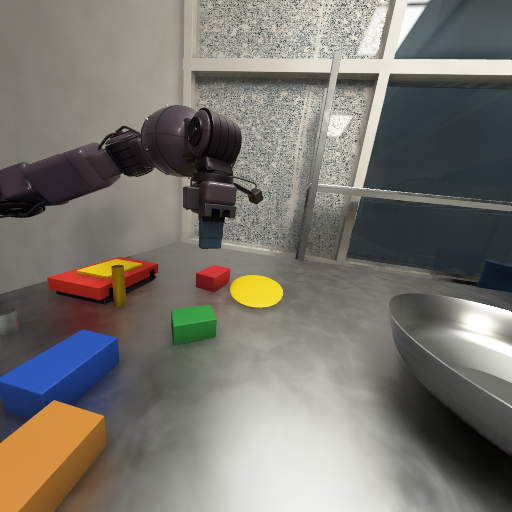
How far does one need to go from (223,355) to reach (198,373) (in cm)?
5.0

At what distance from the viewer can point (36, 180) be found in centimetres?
50.0

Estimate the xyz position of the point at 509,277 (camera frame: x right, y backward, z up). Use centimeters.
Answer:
(119.4, -91.5, -10.1)

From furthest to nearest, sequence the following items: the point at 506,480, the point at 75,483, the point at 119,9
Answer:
the point at 119,9 → the point at 506,480 → the point at 75,483

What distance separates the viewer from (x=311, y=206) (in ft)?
2.999

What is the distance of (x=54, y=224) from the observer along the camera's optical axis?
5.317 ft

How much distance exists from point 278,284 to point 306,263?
13.94 inches

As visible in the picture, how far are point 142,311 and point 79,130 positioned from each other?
1.728 meters

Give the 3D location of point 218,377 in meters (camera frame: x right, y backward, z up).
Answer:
(-0.055, -0.286, -0.179)

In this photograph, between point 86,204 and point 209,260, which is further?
point 86,204

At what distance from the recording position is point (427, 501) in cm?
18.4

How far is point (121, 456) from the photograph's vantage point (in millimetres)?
190

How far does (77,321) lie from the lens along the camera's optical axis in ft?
1.210

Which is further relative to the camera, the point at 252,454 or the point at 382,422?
the point at 382,422

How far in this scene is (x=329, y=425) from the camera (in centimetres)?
23.9

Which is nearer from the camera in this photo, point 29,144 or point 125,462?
point 125,462

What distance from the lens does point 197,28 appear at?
111.3cm

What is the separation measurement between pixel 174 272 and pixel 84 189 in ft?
1.086

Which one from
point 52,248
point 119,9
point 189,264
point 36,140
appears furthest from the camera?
point 52,248

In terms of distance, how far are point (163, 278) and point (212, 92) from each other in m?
1.207

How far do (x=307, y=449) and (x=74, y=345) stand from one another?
31.4 cm

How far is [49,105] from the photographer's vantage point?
138.2 cm

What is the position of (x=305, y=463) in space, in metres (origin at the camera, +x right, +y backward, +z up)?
(0.051, -0.201, -0.214)
